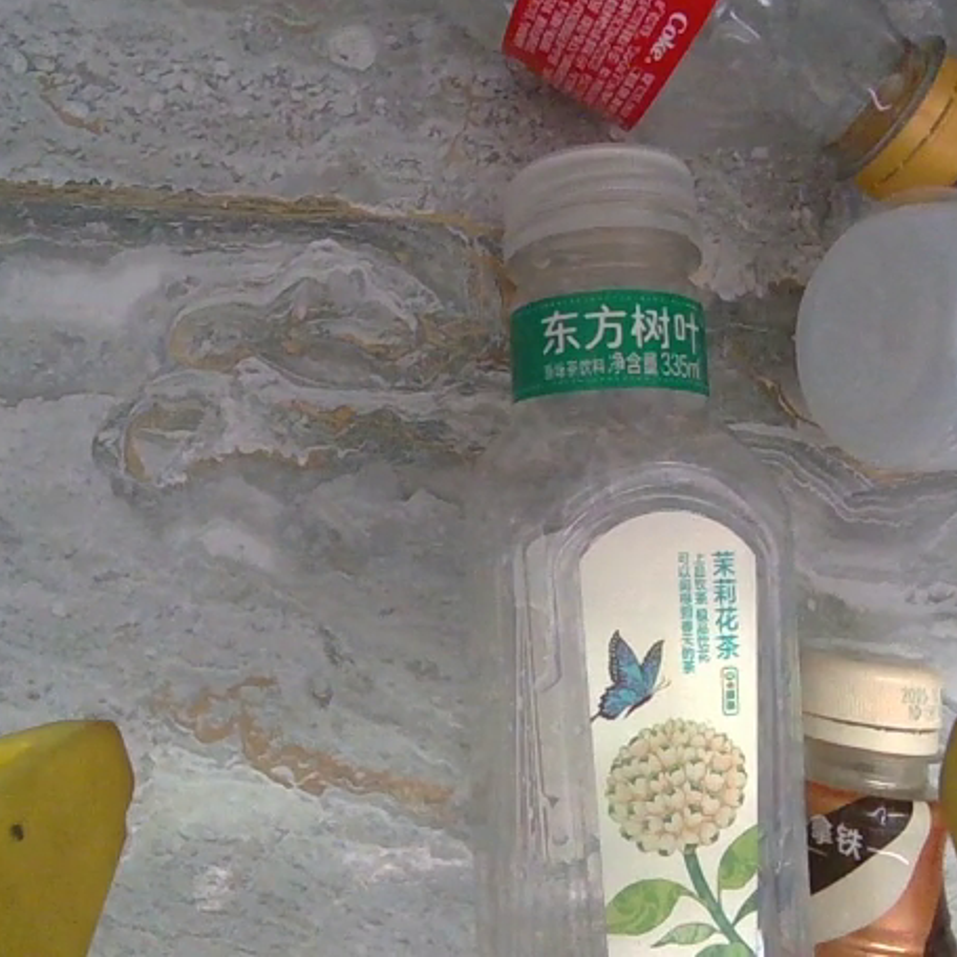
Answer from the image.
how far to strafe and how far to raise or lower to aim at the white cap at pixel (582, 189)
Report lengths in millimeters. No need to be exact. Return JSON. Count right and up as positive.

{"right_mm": 9, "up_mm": 49}

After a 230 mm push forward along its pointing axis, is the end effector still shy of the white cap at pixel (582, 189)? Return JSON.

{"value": false}

